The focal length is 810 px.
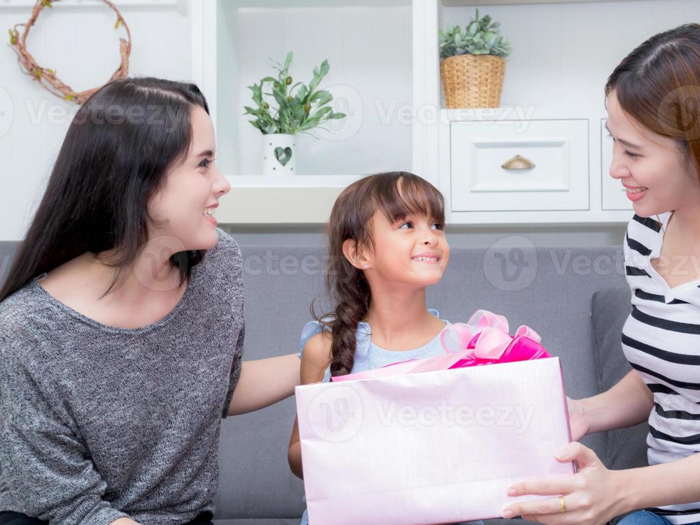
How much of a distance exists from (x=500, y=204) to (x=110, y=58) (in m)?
1.27

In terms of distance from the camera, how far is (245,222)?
208 centimetres

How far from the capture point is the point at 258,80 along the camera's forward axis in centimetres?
240

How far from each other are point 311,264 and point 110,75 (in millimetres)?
1076

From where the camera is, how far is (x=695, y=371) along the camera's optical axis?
3.63ft

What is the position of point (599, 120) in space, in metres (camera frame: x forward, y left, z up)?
(1.99, -0.61, 0.35)

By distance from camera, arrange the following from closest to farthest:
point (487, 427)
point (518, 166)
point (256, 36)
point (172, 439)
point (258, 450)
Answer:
point (487, 427), point (172, 439), point (258, 450), point (518, 166), point (256, 36)

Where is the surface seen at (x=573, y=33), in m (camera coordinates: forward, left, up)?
(2.31, -0.64, 0.65)

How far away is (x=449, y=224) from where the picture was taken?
6.96ft

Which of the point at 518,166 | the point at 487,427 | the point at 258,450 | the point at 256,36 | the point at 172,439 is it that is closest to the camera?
the point at 487,427

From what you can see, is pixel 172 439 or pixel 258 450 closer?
pixel 172 439

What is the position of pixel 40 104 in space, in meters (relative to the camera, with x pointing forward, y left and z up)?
(2.49, 0.93, 0.47)

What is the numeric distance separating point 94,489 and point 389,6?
1.66 meters

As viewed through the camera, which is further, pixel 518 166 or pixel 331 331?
pixel 518 166

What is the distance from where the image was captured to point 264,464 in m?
1.62

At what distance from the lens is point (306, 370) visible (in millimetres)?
1426

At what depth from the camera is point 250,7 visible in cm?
233

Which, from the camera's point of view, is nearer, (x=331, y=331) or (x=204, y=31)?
(x=331, y=331)

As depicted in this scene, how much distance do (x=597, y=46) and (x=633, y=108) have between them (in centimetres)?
129

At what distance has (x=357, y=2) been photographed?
227 cm

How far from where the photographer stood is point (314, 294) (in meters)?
1.75

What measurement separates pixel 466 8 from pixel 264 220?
0.87 metres

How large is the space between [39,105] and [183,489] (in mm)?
1612
